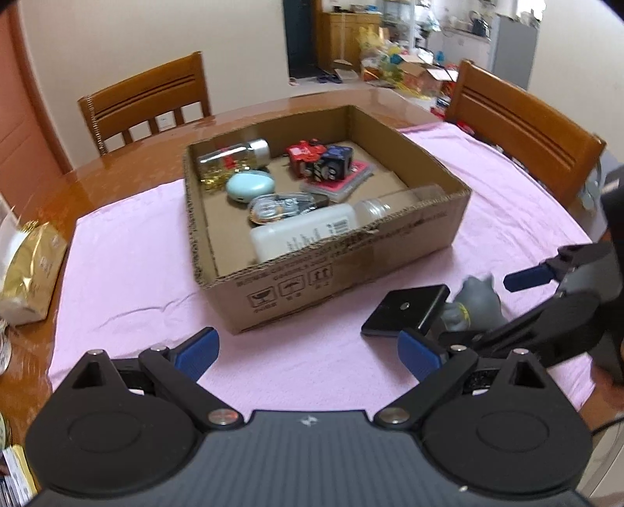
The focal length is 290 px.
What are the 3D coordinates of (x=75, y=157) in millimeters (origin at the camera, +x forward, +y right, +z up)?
(1531, -1725, 764)

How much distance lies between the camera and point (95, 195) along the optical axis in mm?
402

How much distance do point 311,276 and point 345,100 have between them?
518 mm

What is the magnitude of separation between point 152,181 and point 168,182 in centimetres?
3.9

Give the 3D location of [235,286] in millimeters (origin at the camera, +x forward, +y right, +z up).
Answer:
(193, -49, -17)

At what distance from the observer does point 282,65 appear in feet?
5.69

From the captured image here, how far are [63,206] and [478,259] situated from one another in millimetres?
669

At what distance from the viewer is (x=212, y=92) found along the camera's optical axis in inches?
66.90

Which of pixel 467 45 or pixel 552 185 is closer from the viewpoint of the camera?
pixel 552 185

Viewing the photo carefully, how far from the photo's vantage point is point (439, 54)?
3.32 m

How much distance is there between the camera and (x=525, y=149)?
1.426 ft

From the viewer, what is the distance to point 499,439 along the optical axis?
4.2 cm

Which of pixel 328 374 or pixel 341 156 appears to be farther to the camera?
pixel 341 156

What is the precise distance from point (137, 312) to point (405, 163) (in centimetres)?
33.9

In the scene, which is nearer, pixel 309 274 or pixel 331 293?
pixel 309 274

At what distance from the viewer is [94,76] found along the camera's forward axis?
1.20 meters

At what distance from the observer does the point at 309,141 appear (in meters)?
0.36

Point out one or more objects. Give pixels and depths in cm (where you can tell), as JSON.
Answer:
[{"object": "white bottle", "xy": [304, 230], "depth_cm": 21.4}, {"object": "gold bag", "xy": [31, 268]}, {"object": "wooden table", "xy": [128, 171], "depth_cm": 43.9}, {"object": "mint case", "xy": [250, 187], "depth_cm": 31.6}, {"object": "glass jar", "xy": [234, 158]}, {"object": "cardboard box", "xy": [351, 250], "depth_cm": 21.8}]
